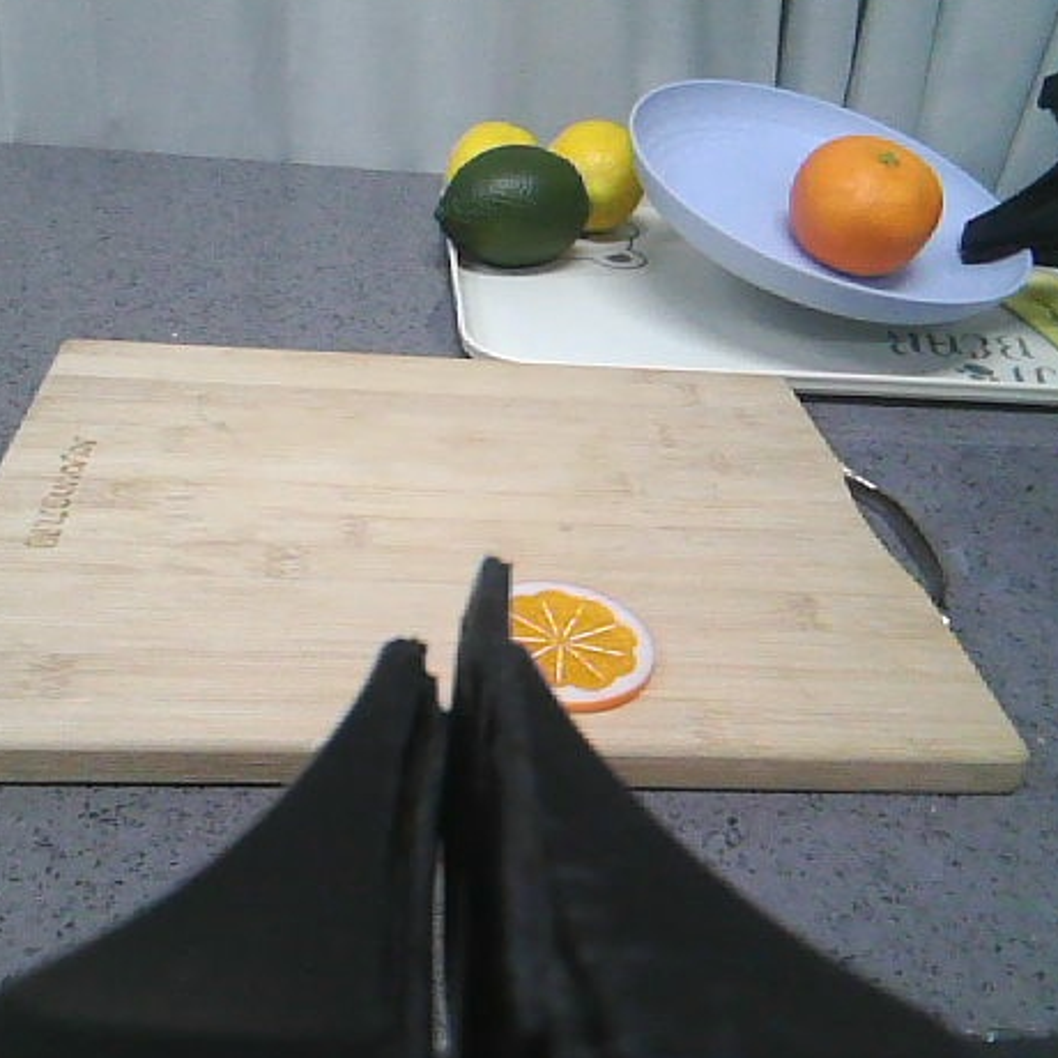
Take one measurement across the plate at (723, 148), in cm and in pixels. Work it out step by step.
Real size ≈ 22.0 cm
Edges: (630, 129), (1019, 284)
Apparent size = √((1019 - 630)² + (284 - 129)²) = 419 px
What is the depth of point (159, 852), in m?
0.30
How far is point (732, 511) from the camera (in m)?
0.43
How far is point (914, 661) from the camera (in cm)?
36.4
